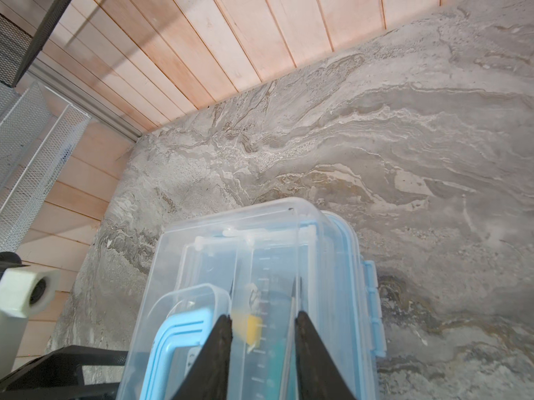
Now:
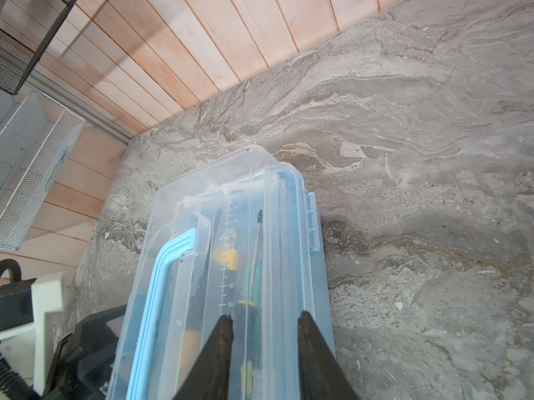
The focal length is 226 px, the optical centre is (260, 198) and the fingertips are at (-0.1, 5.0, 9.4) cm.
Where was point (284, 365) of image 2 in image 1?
out of view
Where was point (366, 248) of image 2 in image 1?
[438, 324]
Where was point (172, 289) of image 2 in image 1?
out of view
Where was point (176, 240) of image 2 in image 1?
[182, 319]
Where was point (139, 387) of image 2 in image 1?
out of view
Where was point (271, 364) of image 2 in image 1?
out of view
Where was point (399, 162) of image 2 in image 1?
[485, 209]
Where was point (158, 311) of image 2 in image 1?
out of view
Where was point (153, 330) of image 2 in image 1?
out of view
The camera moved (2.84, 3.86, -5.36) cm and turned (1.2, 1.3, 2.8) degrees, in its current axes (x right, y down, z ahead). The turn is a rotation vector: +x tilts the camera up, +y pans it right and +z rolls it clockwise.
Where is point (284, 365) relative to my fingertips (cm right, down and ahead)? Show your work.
Same point in image 1: out of view, so can't triangulate
Depth: about 9.5 cm
Right of the camera: about 1.0 cm
Down from the camera: about 6.6 cm
Offset = (right, down, depth) - fingertips = (1.0, 6.6, 9.5) - (-0.1, 5.0, 9.4) = (1.1, 1.6, 0.1) cm
Between the fingers? maybe
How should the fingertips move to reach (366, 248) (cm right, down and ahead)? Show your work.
Same point in image 1: (438, 324)
Lens distortion: small
Without the rotation = (438, 324) rotated by (-1.2, -1.3, -2.8) degrees = (438, 319)
Disparity in x = 438 - 366 = 72 px
Pixels from centre = 438 - 260 = 178 px
Depth = (focal length * move right - pixels from centre * move ahead) / disparity = (226 * 2.84 - 178 * (-5.36)) / 72 = (641.84 - (-954.08)) / 72 = 1595.92 / 72 = 22.2 cm
Right of the camera: about 10.5 cm
Down from the camera: about 4.6 cm
Offset = (right, down, depth) - fingertips = (10.5, 4.6, 22.2) - (-0.1, 5.0, 9.4) = (10.6, -0.4, 12.8) cm
Between the fingers? no
